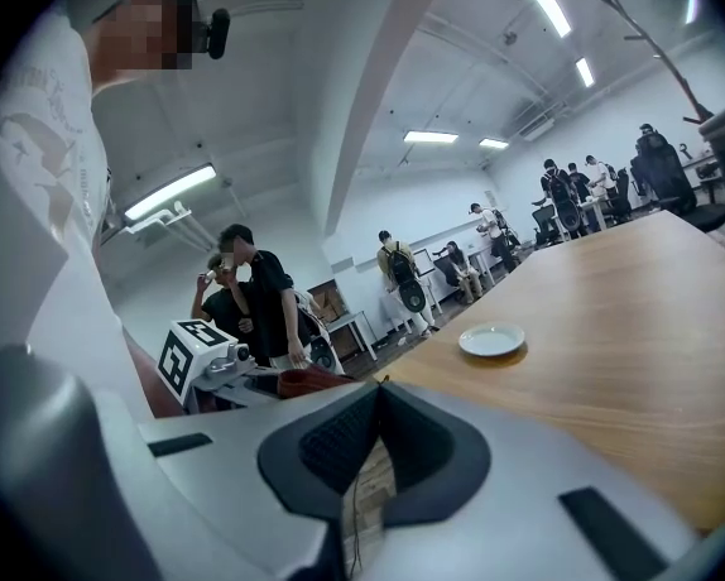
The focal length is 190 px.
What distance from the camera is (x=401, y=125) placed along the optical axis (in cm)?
249.0

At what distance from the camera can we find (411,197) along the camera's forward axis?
3613 millimetres

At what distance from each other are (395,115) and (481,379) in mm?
3448

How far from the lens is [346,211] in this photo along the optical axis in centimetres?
326.5

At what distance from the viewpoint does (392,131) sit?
2562 mm

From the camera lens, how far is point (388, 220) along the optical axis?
11.290 feet

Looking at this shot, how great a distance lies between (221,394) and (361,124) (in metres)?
1.634

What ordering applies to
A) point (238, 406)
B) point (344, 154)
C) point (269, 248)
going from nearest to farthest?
point (238, 406) < point (344, 154) < point (269, 248)

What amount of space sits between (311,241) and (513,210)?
538.5 cm

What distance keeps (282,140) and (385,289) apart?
107.30 inches

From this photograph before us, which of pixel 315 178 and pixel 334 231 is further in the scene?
pixel 334 231

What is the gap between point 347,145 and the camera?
1308 millimetres

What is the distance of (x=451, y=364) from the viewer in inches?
15.06

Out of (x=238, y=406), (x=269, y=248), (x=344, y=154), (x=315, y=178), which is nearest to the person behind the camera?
(x=238, y=406)

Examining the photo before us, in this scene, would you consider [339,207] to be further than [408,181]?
No

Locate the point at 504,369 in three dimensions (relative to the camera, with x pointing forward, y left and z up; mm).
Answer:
(277, -254, -143)

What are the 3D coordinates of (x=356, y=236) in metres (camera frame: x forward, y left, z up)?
(3.272, 0.105, 0.939)

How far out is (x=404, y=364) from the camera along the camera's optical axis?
482mm

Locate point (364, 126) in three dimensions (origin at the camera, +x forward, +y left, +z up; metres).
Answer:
(1.158, 0.005, 1.206)

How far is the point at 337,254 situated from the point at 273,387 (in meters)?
2.929

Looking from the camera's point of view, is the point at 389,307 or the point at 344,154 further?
the point at 389,307

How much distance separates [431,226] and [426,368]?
378.3 centimetres

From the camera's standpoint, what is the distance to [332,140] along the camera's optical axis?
4.452ft
